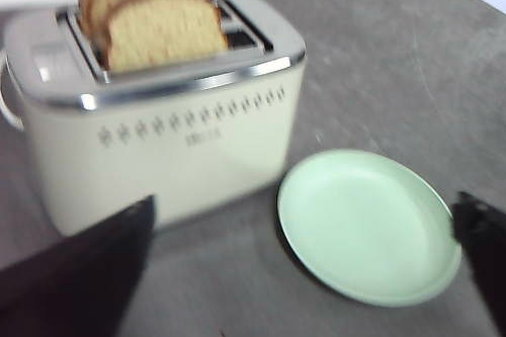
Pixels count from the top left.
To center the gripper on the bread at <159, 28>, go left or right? Easy: left.
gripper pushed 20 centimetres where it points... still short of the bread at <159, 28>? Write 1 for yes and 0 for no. 1
